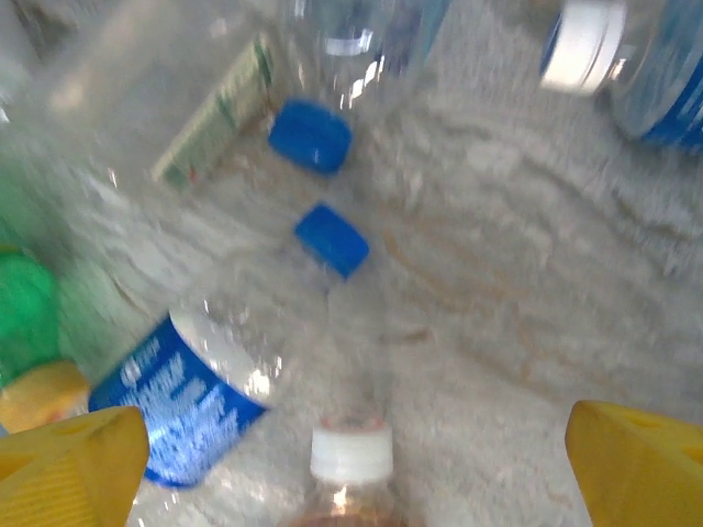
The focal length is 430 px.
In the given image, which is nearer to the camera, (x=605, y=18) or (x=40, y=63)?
(x=605, y=18)

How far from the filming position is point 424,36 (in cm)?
20.9

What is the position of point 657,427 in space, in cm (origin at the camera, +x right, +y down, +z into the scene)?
(5.5, 2.9, 7.6)

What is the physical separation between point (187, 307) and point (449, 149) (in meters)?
0.134

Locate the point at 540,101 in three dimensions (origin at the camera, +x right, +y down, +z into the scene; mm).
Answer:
(88, -76, 199)

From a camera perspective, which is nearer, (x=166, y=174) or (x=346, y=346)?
(x=166, y=174)

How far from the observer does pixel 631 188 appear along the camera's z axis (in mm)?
189

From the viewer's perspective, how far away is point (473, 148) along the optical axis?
0.652ft

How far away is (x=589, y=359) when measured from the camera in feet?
0.589

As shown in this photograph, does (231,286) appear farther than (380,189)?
No

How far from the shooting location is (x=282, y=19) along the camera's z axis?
21.9 cm

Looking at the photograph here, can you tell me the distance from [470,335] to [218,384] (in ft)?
0.347

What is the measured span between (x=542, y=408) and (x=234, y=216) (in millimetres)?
162

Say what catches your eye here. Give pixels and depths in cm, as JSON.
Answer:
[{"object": "bottles", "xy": [181, 401], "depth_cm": 14.3}]

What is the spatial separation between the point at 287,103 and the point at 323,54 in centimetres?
5.8

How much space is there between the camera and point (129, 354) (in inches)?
6.07

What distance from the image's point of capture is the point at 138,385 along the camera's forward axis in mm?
145

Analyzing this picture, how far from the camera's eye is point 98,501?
3.05 inches
